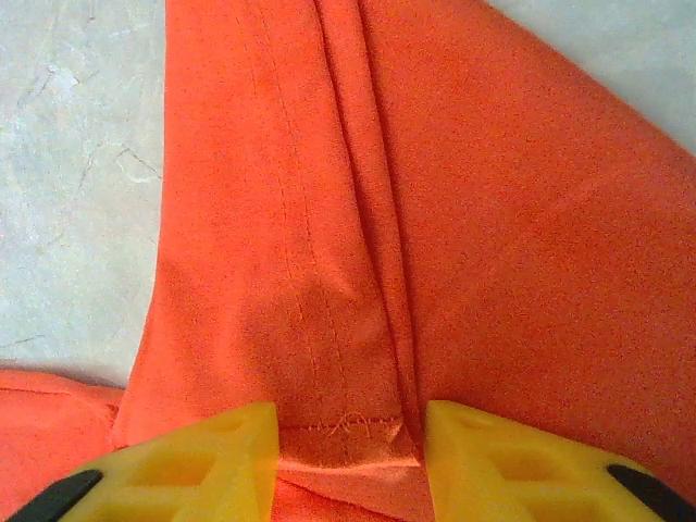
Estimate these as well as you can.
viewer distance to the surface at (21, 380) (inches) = 6
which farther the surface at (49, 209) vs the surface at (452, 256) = surface at (49, 209)
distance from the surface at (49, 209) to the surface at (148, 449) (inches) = 4
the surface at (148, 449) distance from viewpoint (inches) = 3
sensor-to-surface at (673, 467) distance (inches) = 3
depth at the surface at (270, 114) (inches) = 4
